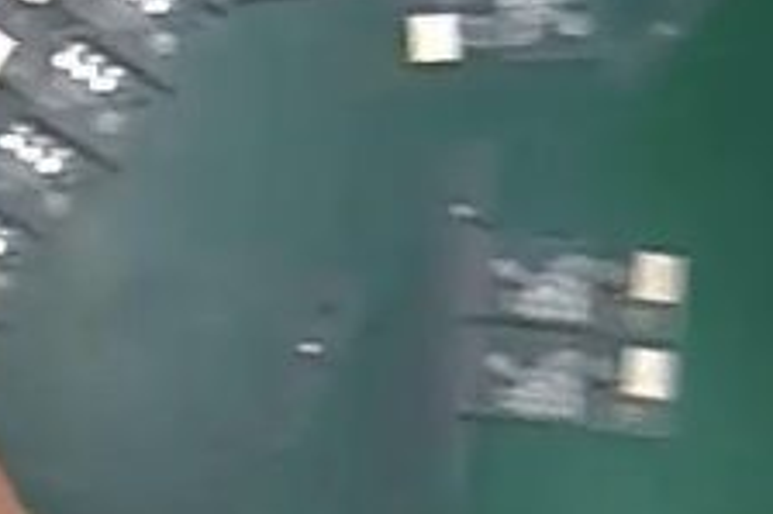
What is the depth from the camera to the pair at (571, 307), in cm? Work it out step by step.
Edges: (454, 314), (688, 314)
Actual size parallel to the image plane: about 2.9 cm
Size in pixels = 688 - 454 = 234 px
Focal length: about 1930 px
Distance from the camera = focal length * actual size / size in pixels = 1930 * 2.9 / 234 = 23.9 cm
